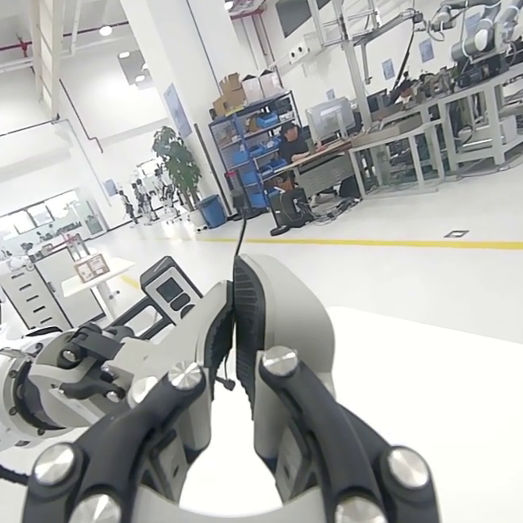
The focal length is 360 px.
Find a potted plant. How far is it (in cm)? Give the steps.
Location: (176, 158)
Endpoints: (159, 130), (199, 198)
Apparent size = √((199 − 159)² + (198 − 130)²) = 79 px
Real size ≈ 118.7 cm
Distance from the camera = focal length × real size / apparent size = 360 × 118.7 / 79 = 540.9 cm
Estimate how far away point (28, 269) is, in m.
3.277
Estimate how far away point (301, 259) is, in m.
3.206
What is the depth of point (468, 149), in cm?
347.4
